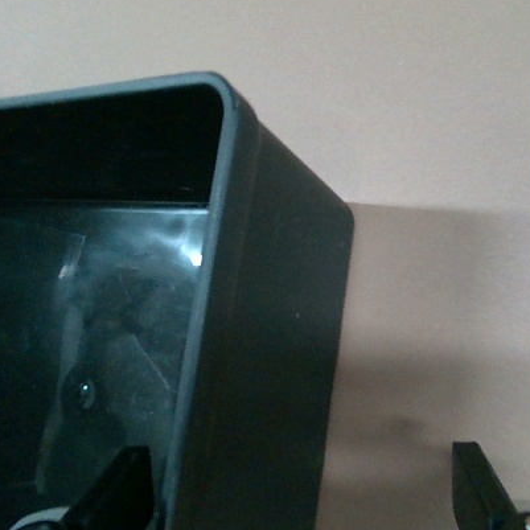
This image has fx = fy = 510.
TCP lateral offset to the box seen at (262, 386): 12 millimetres to the left
